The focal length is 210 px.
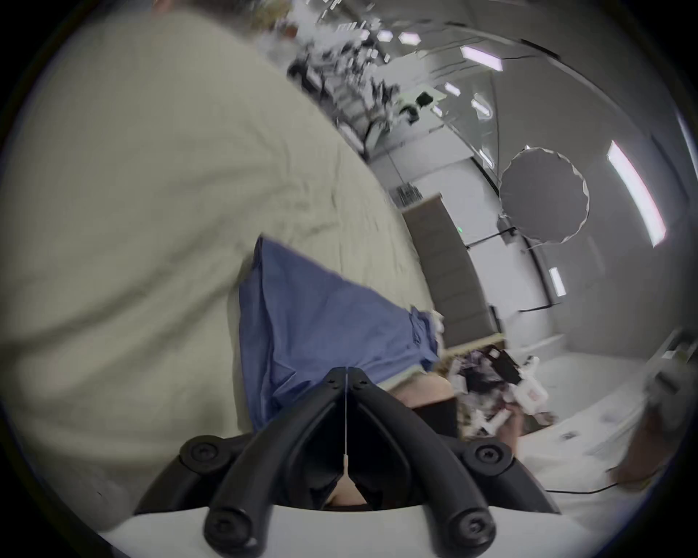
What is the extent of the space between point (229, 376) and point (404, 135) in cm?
428.0

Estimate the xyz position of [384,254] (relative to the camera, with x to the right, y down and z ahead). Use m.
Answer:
(0.106, -0.079, 0.621)

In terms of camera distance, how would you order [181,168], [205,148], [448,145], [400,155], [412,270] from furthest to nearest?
[400,155]
[448,145]
[412,270]
[205,148]
[181,168]

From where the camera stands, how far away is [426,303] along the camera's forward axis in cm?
108.2

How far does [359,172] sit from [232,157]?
2.387 feet

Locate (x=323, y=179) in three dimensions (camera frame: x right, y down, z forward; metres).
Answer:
(-0.057, -0.221, 0.418)

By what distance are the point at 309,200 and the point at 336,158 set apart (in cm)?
36.9

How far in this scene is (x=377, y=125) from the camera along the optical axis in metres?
2.270

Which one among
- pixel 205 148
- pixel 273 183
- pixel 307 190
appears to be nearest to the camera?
pixel 205 148

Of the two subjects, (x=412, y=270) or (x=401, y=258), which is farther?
(x=412, y=270)

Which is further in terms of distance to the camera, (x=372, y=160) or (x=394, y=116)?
(x=372, y=160)

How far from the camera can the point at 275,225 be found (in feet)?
0.755

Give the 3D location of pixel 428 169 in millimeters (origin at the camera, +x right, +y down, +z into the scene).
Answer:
(1220, -1693, 2737)

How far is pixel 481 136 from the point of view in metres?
6.361

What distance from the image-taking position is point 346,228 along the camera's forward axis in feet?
1.388

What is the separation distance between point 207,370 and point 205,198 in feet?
0.496

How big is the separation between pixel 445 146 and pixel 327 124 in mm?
2970

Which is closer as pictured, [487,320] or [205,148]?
[205,148]

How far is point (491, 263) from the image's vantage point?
21.763ft

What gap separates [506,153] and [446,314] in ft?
29.906

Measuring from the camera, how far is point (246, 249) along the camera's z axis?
0.184m

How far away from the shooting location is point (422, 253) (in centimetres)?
143.6

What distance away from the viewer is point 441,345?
1161mm
